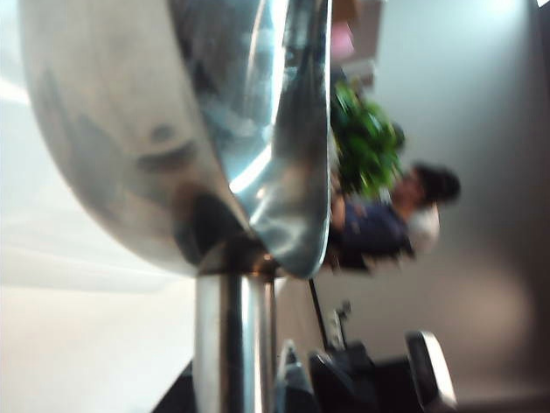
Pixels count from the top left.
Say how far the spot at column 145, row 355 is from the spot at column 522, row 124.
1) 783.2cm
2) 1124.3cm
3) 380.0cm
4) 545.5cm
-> 3) 380.0cm
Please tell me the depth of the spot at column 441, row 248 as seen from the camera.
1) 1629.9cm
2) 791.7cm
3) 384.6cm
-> 3) 384.6cm
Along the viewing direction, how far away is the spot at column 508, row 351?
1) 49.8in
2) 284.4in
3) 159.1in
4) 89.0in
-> 3) 159.1in
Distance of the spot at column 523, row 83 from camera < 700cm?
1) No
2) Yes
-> 2) Yes
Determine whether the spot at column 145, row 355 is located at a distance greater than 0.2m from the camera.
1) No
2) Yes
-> 2) Yes
